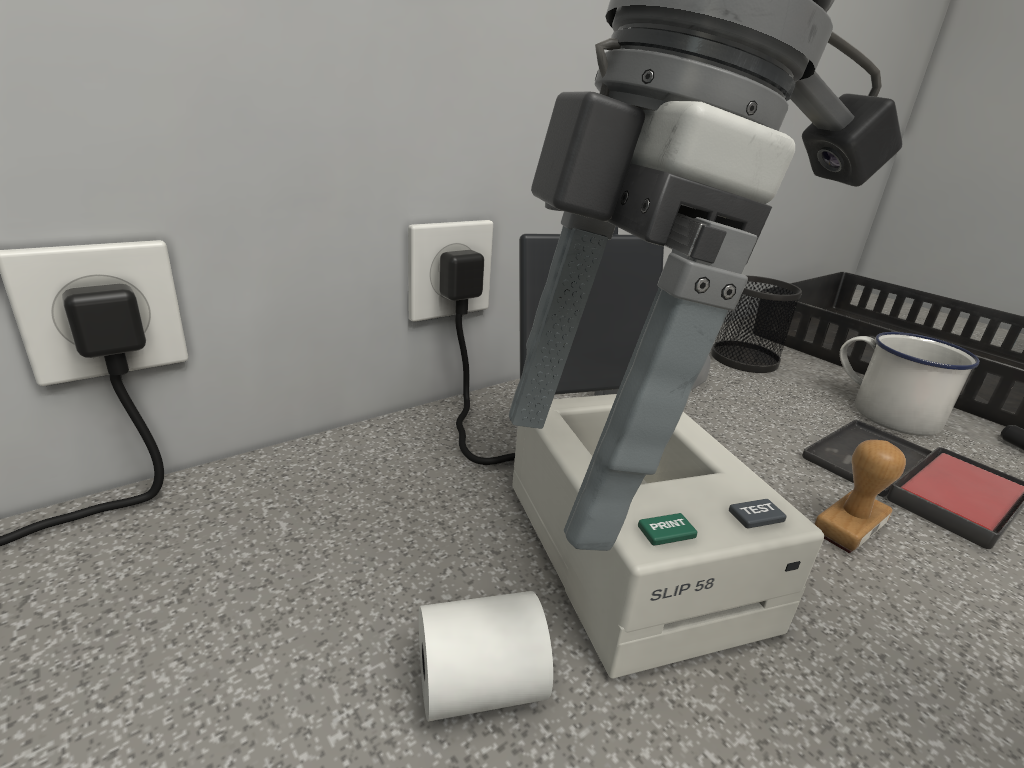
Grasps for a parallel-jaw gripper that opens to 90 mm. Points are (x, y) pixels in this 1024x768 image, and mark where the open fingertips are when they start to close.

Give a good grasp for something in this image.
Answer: [[391, 689], [574, 671]]

